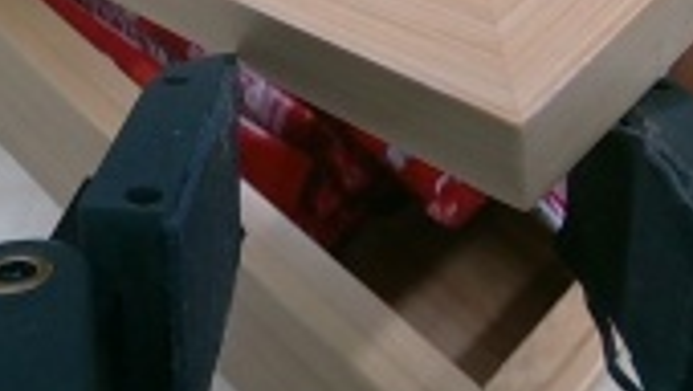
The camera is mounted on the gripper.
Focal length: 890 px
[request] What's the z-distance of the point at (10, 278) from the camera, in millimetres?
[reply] 70 mm.
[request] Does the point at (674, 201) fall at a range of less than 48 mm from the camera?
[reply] No.
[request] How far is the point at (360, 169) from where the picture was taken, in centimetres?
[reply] 18.2 cm.
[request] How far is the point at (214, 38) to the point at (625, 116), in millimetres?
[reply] 52 mm.
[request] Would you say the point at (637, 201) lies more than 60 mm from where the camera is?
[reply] Yes.
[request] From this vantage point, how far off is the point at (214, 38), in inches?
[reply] 4.4 in.
